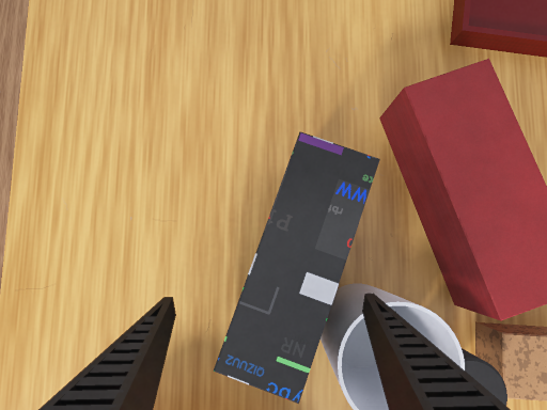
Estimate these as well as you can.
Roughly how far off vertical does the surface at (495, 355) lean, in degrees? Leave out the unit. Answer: 0
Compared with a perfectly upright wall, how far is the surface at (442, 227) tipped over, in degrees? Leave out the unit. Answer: 0
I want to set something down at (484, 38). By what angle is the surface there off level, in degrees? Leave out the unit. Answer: 89
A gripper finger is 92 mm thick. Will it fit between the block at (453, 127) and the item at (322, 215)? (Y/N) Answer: N.
